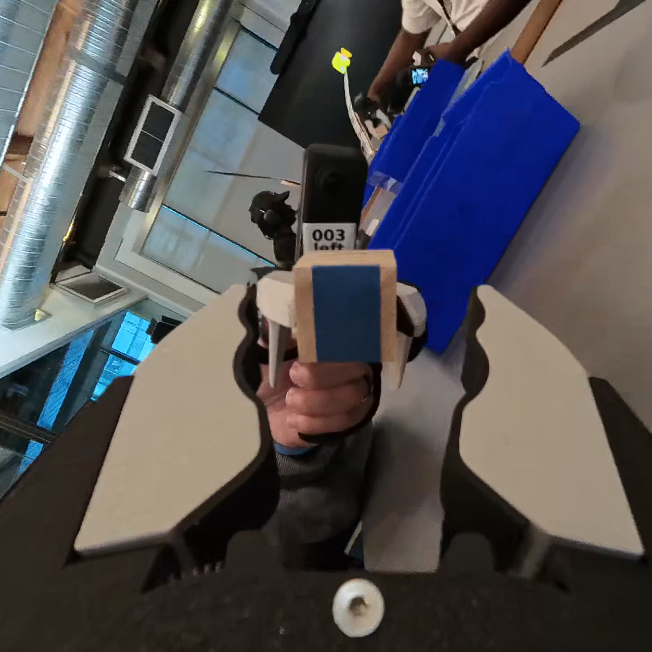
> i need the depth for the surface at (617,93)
345 millimeters
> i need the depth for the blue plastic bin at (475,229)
398 millimeters
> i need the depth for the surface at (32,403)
4798 millimeters
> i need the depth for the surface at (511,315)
105 millimeters
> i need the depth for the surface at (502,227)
401 millimeters
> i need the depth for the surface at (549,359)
90 millimeters
